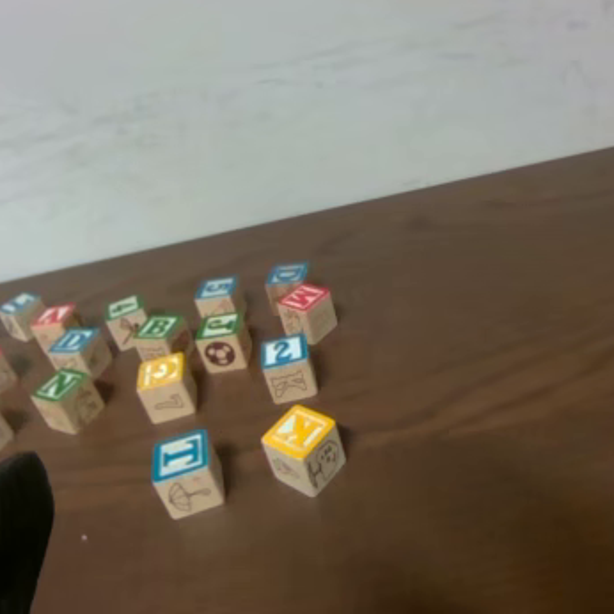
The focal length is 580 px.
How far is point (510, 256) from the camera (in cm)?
46.4
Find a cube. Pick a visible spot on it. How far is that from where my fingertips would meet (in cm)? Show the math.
Where the fingertips would meet: pixel (328, 503), depth: about 9.5 cm
Cube: pixel (302, 442), depth: about 29.4 cm
Forward = object depth - fingertip depth = 29.4 - 9.5 = 19.9 cm
Right of the fingertips: about -1.4 cm
Down from the fingertips: about 4.2 cm
Distance = sqrt(forward^2 + right^2 + down^2) = sqrt(19.9^2 + (-1.4)^2 + 4.2^2) = 20.4 cm
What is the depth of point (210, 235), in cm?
62.6
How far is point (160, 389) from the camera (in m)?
0.364
